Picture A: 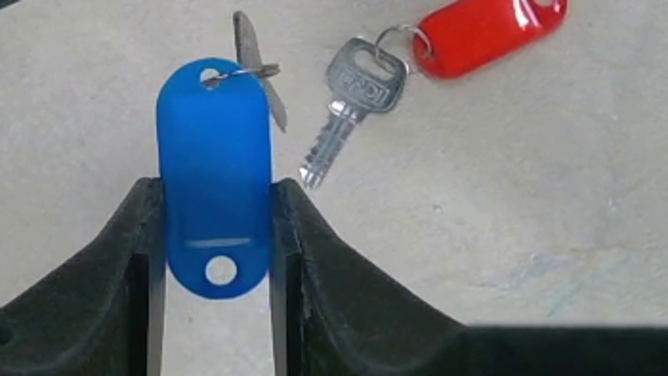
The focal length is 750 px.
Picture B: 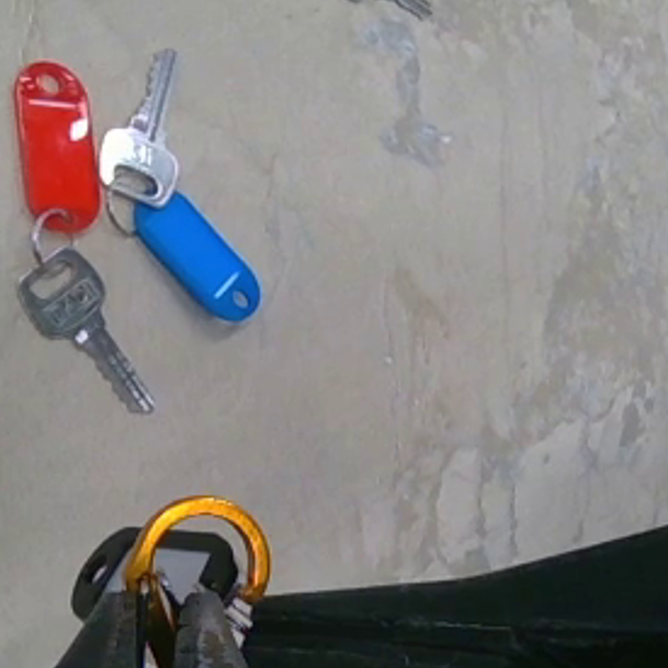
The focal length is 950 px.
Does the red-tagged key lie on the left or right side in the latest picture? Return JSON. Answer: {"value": "left"}
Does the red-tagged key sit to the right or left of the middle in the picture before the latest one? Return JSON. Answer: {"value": "right"}
